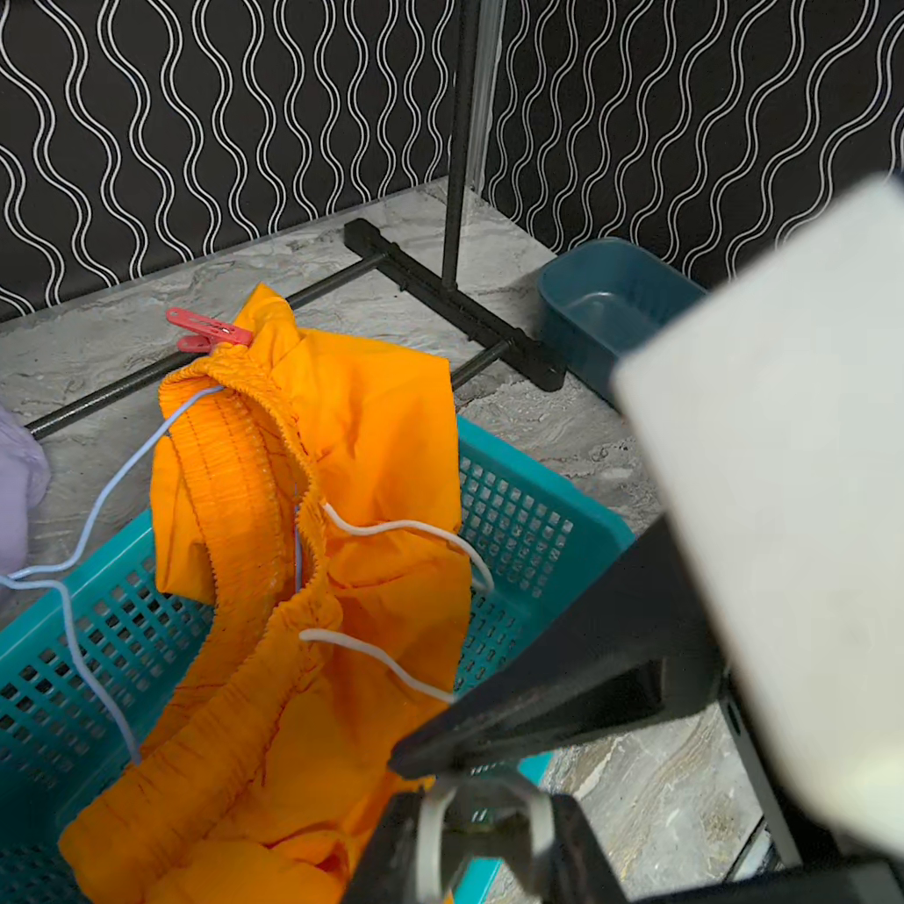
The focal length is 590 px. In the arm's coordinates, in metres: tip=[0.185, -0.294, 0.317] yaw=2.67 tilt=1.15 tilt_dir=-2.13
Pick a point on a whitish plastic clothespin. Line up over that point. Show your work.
Whitish plastic clothespin: pixel (429, 844)
Going straight down, the gripper lands at: (492, 834)
Error right in the image ~ -0.011 m
Error up in the image ~ -0.002 m
Image right, in the arm's axes = (cos(yaw), sin(yaw)) = (cos(2.67), sin(2.67)) = (-0.891, 0.454)
Image up, in the arm's axes = (-sin(yaw), cos(yaw)) = (-0.454, -0.891)
Move = error right * image right + error up * image up = -0.011 * (-0.891, 0.454) + (-0.002) * (-0.454, -0.891) = (0.011, -0.003) m
Target = tip + move = (0.185, -0.294) + (0.011, -0.003) = (0.196, -0.297) m
Length of the move = sqrt(0.011**2 + (-0.003)**2) = 0.011 m
Already lined up (within 0.02 m)? 0.011 < 0.02, so yes
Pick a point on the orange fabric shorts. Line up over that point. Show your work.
Orange fabric shorts: pixel (372, 436)
Going straight down, the gripper lands at: (492, 834)
Error right in the image ~ -0.045 m
Error up in the image ~ 0.255 m
Image right, in the arm's axes = (cos(yaw), sin(yaw)) = (cos(2.67), sin(2.67)) = (-0.891, 0.454)
Image up, in the arm's axes = (-sin(yaw), cos(yaw)) = (-0.454, -0.891)
Move = error right * image right + error up * image up = -0.045 * (-0.891, 0.454) + 0.255 * (-0.454, -0.891) = (-0.076, -0.248) m
Target = tip + move = (0.185, -0.294) + (-0.076, -0.248) = (0.109, -0.542) m
Length of the move = sqrt((-0.076)**2 + (-0.248)**2) = 0.259 m
Already lined up (within 0.02 m)? 0.259 >= 0.02, so no
